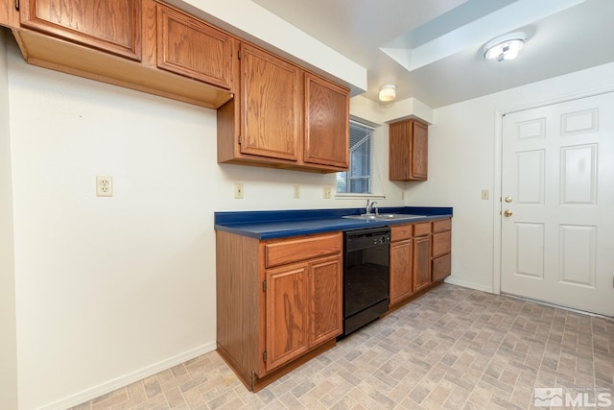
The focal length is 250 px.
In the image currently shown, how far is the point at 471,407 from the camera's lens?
1.25 metres

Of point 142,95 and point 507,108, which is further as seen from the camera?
point 507,108

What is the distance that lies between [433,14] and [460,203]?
7.19 feet

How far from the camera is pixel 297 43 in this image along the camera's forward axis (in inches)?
69.4

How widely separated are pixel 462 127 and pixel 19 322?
4.07 meters

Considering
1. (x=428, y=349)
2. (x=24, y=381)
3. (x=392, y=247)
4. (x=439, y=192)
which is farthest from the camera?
(x=439, y=192)

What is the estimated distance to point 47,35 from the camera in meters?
1.01

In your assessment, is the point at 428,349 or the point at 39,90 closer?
the point at 39,90

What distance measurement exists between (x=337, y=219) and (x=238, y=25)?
64.8 inches

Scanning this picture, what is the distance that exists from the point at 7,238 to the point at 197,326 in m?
1.08

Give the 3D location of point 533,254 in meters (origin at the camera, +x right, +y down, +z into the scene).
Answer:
(2.39, 0.52, 2.59)

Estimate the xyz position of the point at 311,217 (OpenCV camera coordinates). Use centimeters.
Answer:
(4, 11, 226)

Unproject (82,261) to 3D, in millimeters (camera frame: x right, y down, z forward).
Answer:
(-1190, 301, 1309)

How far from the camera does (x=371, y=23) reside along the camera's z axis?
5.59ft

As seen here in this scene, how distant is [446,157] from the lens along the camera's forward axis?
319cm

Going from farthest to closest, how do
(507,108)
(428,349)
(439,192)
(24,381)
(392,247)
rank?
(439,192), (507,108), (392,247), (428,349), (24,381)

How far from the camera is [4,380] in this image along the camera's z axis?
1.00m

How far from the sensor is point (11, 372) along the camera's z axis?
109 centimetres

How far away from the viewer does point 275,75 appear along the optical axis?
5.62ft

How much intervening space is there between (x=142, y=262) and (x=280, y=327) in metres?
0.91

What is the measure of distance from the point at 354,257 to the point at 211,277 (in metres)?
1.04

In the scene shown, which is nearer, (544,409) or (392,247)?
(544,409)

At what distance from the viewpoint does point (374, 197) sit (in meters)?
3.12
